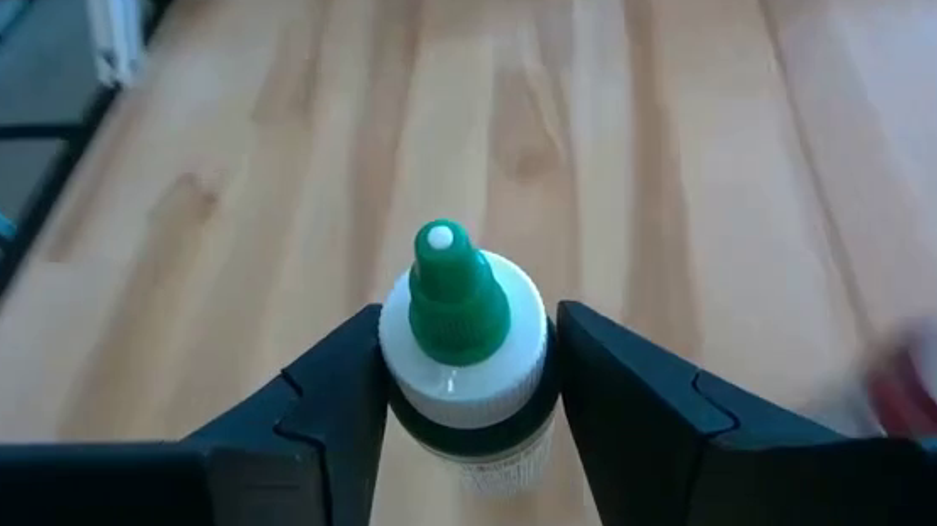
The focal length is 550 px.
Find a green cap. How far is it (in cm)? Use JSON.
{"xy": [459, 308], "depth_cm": 8.1}
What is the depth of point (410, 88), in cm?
30.2
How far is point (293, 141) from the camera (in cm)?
29.5
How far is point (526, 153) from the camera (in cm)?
26.4
